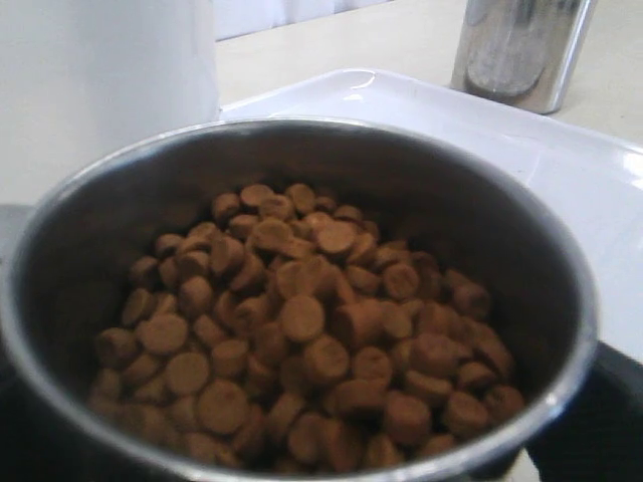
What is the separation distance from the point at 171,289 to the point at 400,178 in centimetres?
5.6

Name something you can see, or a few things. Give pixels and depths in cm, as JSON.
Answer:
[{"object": "pale wall", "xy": [100, 81], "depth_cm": 11.6}]

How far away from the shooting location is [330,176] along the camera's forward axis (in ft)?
0.386

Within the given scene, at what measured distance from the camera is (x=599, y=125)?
320 mm

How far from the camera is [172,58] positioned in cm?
12.4

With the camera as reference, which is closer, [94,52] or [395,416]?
[395,416]

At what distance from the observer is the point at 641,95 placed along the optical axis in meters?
0.370

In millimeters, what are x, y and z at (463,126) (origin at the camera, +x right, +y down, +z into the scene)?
(89, -57, 305)

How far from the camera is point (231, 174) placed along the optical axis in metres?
0.114

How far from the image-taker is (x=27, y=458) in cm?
6.2

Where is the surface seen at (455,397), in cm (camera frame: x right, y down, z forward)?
(2.1, 2.8, 7.8)

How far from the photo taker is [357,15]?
1.794ft

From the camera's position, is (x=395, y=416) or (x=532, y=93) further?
(x=532, y=93)

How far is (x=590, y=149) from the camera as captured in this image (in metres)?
0.276

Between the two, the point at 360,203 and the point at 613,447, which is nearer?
the point at 613,447

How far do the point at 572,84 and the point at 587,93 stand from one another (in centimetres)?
1.9

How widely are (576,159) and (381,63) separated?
0.614 ft

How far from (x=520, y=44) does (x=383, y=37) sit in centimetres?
18.8
